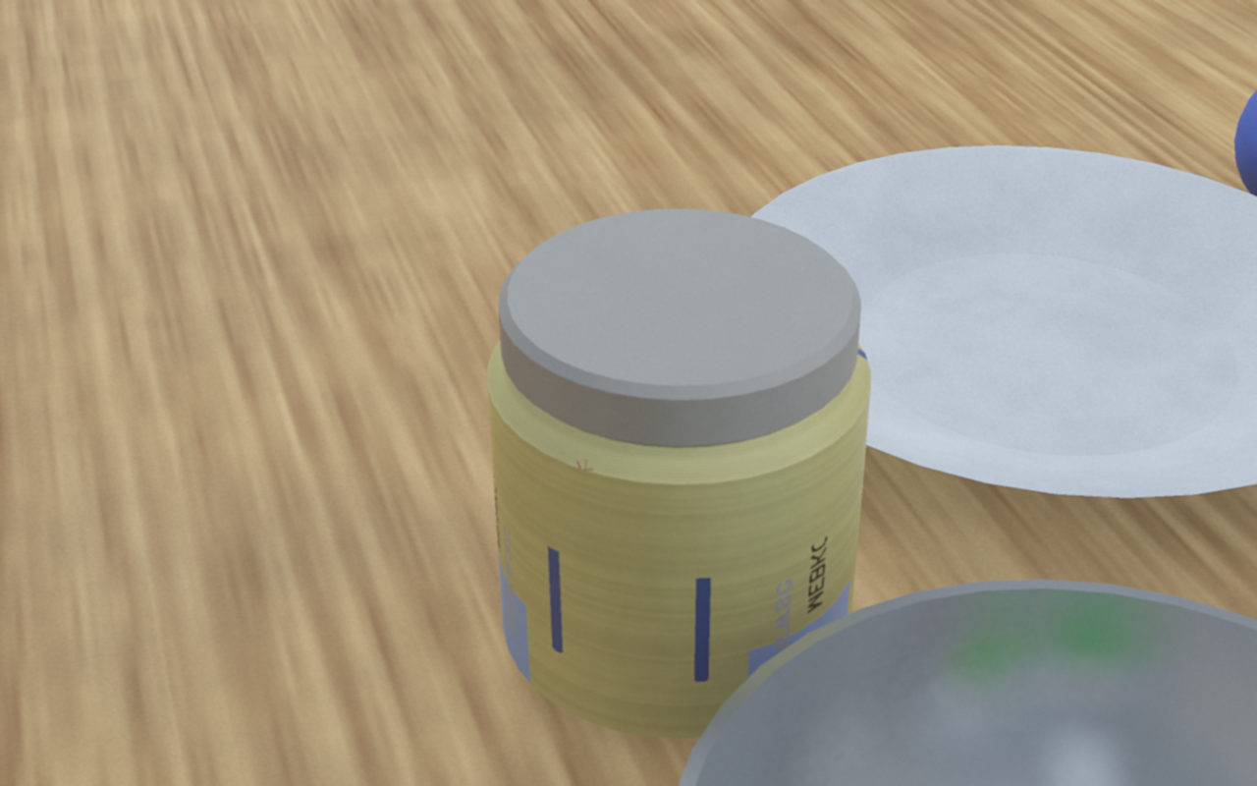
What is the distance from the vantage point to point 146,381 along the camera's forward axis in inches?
20.15

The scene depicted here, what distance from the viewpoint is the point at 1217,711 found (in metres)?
0.36

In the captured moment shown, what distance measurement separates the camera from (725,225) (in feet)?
1.27

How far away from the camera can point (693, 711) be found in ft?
1.24

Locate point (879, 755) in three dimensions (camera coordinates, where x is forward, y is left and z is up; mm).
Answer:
(356, -52, -75)

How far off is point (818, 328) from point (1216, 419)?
0.606ft

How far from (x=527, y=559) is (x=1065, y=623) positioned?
0.12 m

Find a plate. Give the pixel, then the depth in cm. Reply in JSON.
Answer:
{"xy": [1049, 315], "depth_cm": 53.1}

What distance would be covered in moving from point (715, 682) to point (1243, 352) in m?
0.23

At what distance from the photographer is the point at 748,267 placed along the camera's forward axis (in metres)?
0.37

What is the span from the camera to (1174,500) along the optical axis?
0.46 metres

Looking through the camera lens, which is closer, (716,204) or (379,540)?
(379,540)

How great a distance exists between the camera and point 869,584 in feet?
1.42

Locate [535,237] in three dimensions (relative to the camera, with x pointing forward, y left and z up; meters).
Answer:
(0.583, 0.032, 0.053)

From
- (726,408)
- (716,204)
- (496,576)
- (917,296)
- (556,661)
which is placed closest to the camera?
(726,408)

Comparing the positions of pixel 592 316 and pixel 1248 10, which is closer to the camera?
pixel 592 316

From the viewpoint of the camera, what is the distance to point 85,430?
491mm

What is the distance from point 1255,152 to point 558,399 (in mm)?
322
